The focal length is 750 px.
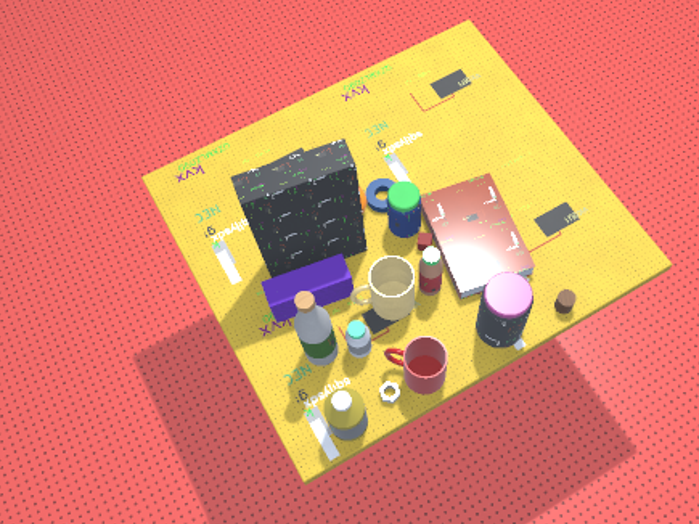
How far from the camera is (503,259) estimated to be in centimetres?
135.8

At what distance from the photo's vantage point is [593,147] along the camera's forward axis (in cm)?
219.6

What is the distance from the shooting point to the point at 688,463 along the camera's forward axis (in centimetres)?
177.4

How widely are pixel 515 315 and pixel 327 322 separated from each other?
304 mm

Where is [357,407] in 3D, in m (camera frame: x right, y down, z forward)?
(0.013, 0.231, 1.179)

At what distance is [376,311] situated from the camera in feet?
4.451

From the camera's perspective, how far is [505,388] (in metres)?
1.898

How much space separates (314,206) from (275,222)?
0.222 ft

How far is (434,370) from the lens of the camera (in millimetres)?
1308

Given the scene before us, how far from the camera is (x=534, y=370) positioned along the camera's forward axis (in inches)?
75.27

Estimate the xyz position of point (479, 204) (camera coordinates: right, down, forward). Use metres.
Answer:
(0.248, -0.109, 1.413)

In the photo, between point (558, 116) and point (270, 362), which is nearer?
point (270, 362)

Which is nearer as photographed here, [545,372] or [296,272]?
[296,272]

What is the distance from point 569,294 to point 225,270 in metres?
0.641

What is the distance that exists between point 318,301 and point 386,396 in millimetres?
214

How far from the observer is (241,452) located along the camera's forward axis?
1884 mm

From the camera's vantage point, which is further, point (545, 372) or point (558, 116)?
point (558, 116)
